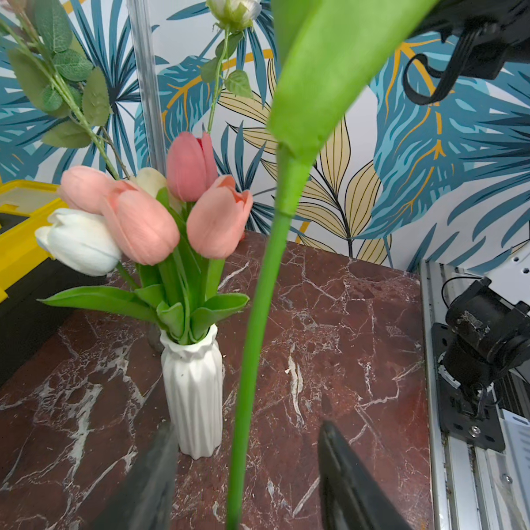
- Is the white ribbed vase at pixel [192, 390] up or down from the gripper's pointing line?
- down
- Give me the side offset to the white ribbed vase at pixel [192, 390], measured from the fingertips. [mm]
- left: 50 mm
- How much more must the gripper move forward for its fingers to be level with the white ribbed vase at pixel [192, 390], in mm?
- ~138 mm
